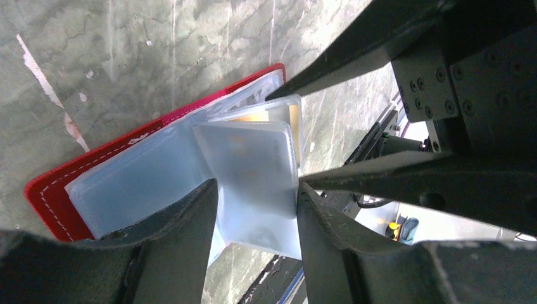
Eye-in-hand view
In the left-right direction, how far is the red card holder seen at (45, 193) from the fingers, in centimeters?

7.5 centimetres to the left.

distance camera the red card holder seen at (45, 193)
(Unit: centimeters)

Roughly 9.9 centimetres.

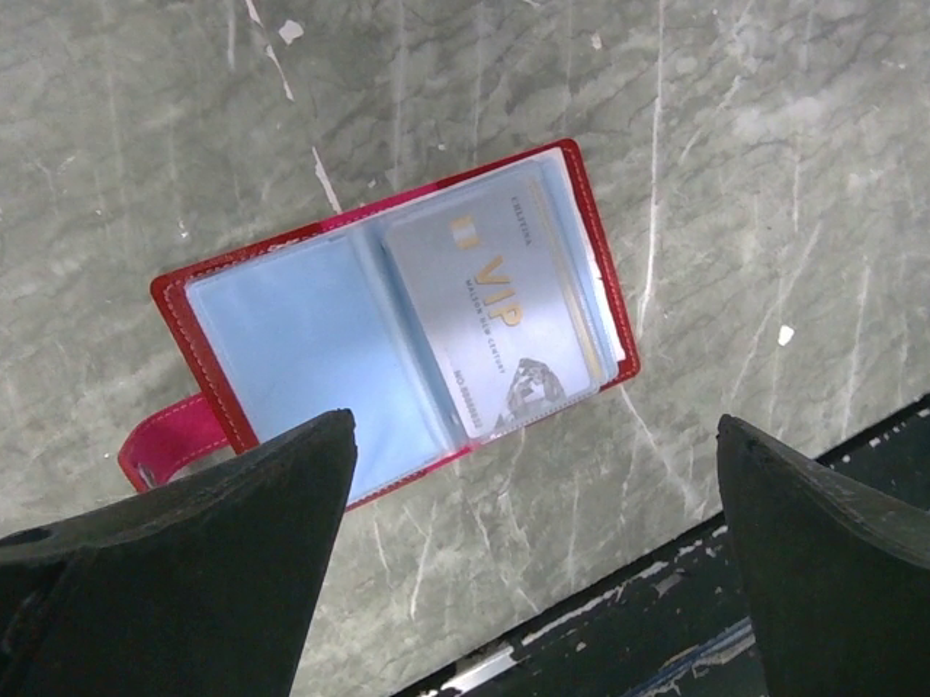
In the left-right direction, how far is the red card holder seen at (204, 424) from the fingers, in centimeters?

11.8 centimetres to the left.

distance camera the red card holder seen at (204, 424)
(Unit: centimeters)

Roughly 21.8 centimetres.

